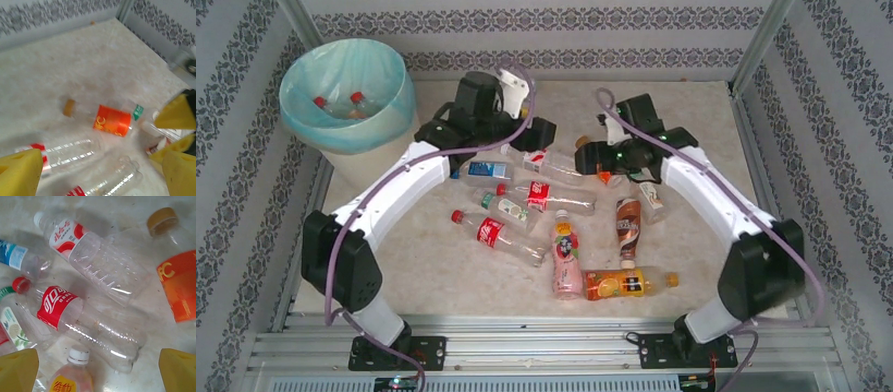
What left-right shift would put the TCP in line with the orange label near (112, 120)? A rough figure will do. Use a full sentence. The arm's lateral step to align the jaws with the orange label near (112, 120) is 0.02 m to the right.
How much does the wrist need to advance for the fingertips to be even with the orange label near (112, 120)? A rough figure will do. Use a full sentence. Moving straight along its axis, the tool tip reaches the level of the orange label near (112, 120) after 0.22 m.
